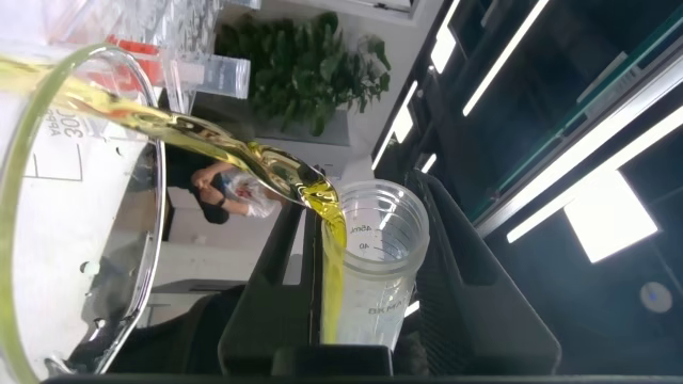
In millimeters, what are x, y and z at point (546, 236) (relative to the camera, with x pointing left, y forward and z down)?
(-2081, 3442, 405)

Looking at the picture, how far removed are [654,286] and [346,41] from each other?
3066mm

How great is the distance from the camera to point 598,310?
296.4 centimetres

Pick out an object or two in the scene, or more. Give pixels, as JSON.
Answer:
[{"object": "tube", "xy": [372, 266]}]

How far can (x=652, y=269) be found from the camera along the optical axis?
2.604m

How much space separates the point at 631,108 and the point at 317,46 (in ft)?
7.239

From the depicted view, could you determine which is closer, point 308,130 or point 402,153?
point 308,130

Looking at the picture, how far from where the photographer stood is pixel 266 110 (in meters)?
3.043

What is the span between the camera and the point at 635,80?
2.166 m

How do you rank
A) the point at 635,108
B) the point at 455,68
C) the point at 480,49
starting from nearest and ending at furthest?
the point at 635,108
the point at 480,49
the point at 455,68

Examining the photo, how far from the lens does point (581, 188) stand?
2.714 meters

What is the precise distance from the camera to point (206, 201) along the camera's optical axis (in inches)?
82.98

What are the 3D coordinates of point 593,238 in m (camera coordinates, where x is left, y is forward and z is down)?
(-2.094, 2.817, 0.350)

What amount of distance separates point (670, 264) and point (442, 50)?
3.557 m

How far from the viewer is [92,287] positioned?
0.296 metres

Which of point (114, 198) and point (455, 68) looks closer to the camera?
point (114, 198)

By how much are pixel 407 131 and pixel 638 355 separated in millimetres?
3923

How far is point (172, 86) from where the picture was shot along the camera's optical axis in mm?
260
